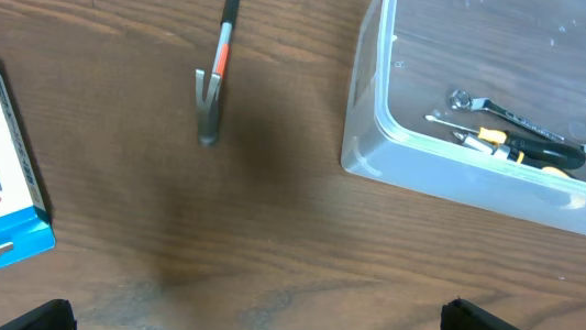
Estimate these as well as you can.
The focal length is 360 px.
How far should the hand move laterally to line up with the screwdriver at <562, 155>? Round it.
Right: 0.26 m
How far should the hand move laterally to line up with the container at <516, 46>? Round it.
Right: 0.26 m
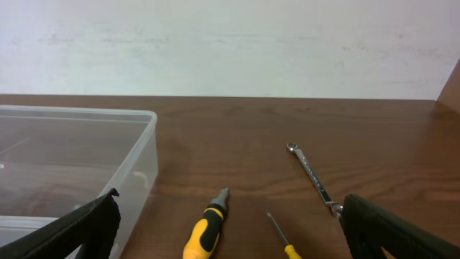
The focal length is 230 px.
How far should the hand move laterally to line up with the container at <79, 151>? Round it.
Left: 0.23 m
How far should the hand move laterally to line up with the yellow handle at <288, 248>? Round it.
Right: 0.06 m
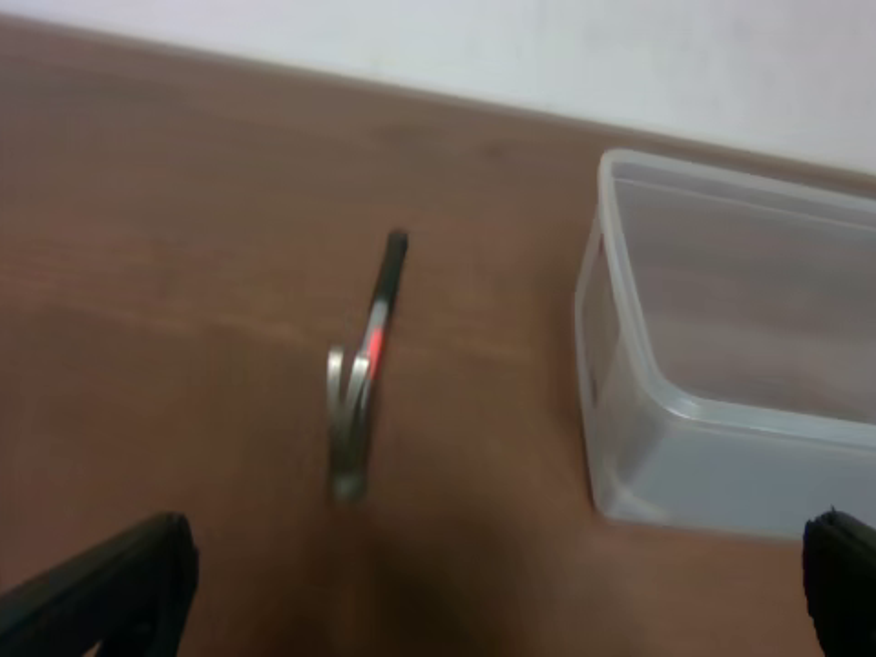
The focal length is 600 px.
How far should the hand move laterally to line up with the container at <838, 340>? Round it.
Right: 0.22 m
